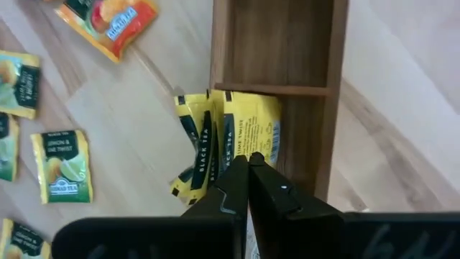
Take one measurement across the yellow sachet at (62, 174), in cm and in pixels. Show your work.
Physical size ≈ 7.4 cm
Edge pixels: (58, 131), (65, 201)
Size in pixels = sqrt((65 - 58)^2 + (201 - 131)^2) = 70 px
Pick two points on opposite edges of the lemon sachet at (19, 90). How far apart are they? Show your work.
Physical size ≈ 6.5 cm
Edge pixels: (19, 53), (19, 116)
Size in pixels = 116 - 53 = 63 px
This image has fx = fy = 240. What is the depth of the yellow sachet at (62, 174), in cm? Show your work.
Depth = focal length * physical size / size in pixels = 240 * 7.4 / 70 = 25.4 cm
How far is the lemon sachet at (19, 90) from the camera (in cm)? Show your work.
Depth = focal length * physical size / size in pixels = 240 * 6.5 / 63 = 24.8 cm
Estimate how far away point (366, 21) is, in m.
0.17
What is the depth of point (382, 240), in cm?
3.5
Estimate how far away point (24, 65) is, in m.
0.24
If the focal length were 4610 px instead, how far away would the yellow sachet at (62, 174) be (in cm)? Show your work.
Depth = focal length * physical size / size in pixels = 4610 * 7.4 / 70 = 487.3 cm
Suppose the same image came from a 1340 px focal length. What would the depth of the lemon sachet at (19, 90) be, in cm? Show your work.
Depth = focal length * physical size / size in pixels = 1340 * 6.5 / 63 = 138.3 cm
